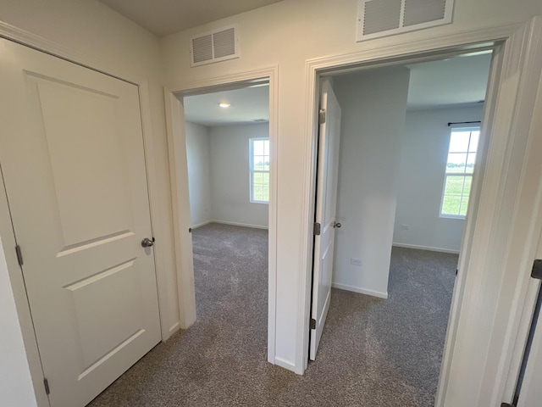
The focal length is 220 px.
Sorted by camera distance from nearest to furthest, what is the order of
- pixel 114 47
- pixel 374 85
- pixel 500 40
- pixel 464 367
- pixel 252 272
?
pixel 500 40
pixel 464 367
pixel 114 47
pixel 374 85
pixel 252 272

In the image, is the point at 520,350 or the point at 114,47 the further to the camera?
the point at 114,47

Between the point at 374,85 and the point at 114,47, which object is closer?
the point at 114,47

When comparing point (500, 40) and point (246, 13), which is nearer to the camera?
point (500, 40)

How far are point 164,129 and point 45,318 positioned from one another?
130 centimetres

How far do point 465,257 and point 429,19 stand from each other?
1.12m

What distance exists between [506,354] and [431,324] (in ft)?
3.89

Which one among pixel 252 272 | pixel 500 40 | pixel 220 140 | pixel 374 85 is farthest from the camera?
pixel 220 140

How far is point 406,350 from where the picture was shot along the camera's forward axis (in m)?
1.78

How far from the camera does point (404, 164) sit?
153 inches

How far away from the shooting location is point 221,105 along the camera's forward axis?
134 inches

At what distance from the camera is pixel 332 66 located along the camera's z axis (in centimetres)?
119

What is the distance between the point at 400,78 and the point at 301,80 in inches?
60.2

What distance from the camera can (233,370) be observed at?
1.59 metres

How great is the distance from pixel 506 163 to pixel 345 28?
966mm

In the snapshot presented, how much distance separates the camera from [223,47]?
1399 millimetres

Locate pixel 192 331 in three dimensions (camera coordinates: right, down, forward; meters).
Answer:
(-0.69, 1.12, 1.95)

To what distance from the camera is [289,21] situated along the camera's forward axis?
124 centimetres

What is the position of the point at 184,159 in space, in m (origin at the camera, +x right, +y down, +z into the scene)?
(-0.69, -0.35, 1.78)

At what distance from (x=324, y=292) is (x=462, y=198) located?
11.2ft

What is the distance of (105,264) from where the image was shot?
4.53ft

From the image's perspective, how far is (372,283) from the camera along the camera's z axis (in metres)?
2.54

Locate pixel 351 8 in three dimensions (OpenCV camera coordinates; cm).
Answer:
(40, -97, 111)
